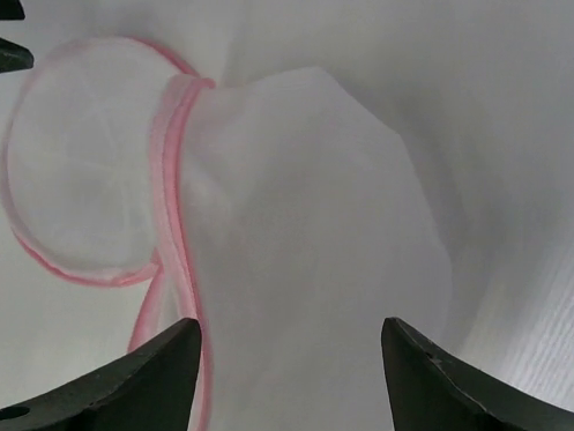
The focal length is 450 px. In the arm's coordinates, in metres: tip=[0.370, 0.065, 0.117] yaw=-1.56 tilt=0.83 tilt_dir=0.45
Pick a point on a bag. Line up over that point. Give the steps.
Bag: pixel (267, 202)
Where the gripper would land: (369, 283)
Gap right in the picture: about -0.060 m
Gap up in the picture: about 0.041 m
Picture right, in the arm's axes = (cos(yaw), sin(yaw)) = (cos(-1.56), sin(-1.56)) = (0.011, -1.000)
Picture up, in the arm's axes = (-sin(yaw), cos(yaw)) = (1.000, 0.011)
Move = gap right * picture right + gap up * picture up = -0.060 * (0.011, -1.000) + 0.041 * (1.000, 0.011) = (0.040, 0.060) m
Target = tip + move = (0.370, 0.065) + (0.040, 0.060) = (0.410, 0.125) m
Distance to move = sqrt(0.040^2 + 0.060^2) = 0.072 m
Lined up already (within 0.02 m)? 0.072 >= 0.02, so no
